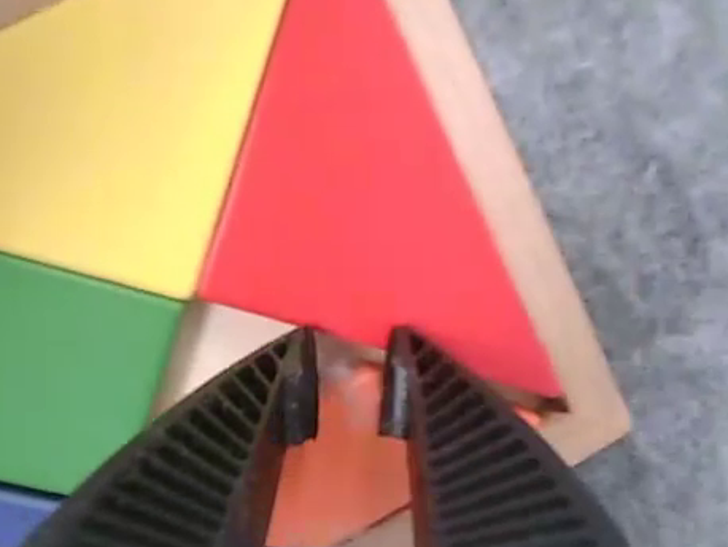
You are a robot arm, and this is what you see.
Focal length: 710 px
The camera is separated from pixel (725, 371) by 14.7 cm.
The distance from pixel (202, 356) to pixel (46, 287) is 2.8 cm.
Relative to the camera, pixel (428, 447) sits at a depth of 9.9 cm.
